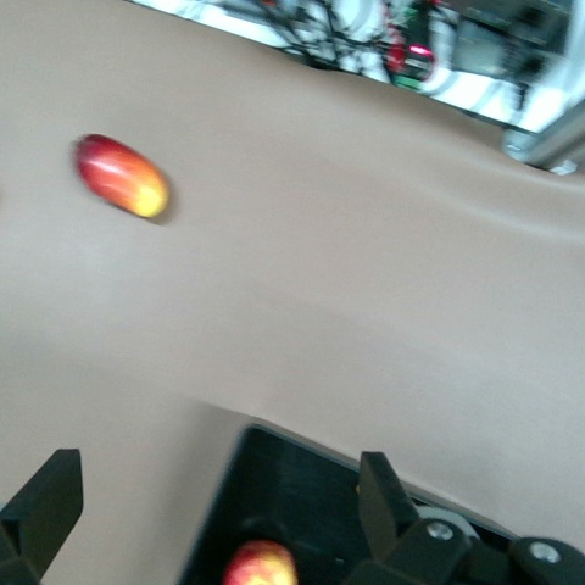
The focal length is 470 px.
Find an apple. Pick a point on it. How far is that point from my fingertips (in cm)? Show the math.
Where the fingertips would meet: at (220, 476), depth ~ 16.4 cm
Apple: at (261, 561), depth ~ 46.9 cm
Forward = object depth - fingertip depth = 46.9 - 16.4 = 30.5 cm
Right of the fingertips ~ 2.2 cm
Down from the fingertips ~ 20.1 cm
Total distance = sqrt(forward**2 + right**2 + down**2) = sqrt(30.5**2 + 2.2**2 + 20.1**2) = 36.6 cm
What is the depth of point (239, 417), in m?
0.544
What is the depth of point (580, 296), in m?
0.544
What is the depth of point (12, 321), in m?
0.564
